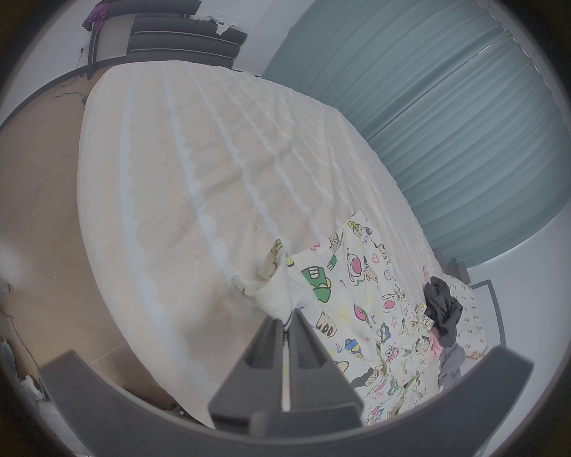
Which one is closer up, the spot at pixel (409, 329) or the spot at pixel (335, 101)?
(A) the spot at pixel (409, 329)
(B) the spot at pixel (335, 101)
Answer: A
Estimate the distance between the camera and the spot at pixel (413, 202).
(A) 117.9 cm
(B) 243.9 cm
Answer: A
Estimate the distance between the camera and the spot at pixel (409, 153).
(A) 26.4 cm
(B) 103.8 cm
(C) 52.4 cm
Answer: B
Which of the spot at pixel (268, 143) and the spot at pixel (190, 155) is at the front, depth-wise?
(A) the spot at pixel (268, 143)
(B) the spot at pixel (190, 155)
Answer: B
The spot at pixel (346, 206) — depth?
(A) 33.8 cm
(B) 18.1 cm
Answer: A
